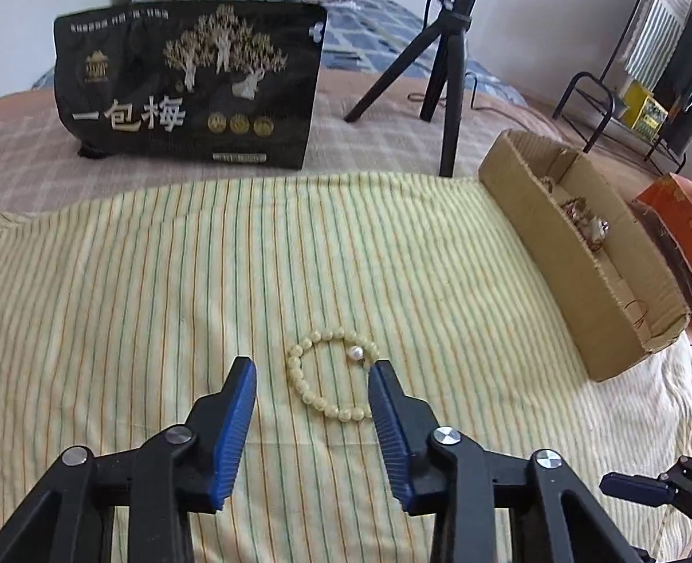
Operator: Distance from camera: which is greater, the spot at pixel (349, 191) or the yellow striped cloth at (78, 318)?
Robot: The spot at pixel (349, 191).
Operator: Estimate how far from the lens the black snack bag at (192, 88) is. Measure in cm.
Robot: 23.3 cm.
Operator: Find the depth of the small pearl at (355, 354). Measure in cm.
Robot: 21.3 cm.
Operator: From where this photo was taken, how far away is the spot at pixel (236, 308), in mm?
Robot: 212 mm.
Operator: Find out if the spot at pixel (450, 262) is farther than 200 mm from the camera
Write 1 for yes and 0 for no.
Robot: 1
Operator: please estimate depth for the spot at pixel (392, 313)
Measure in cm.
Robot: 23.7 cm.
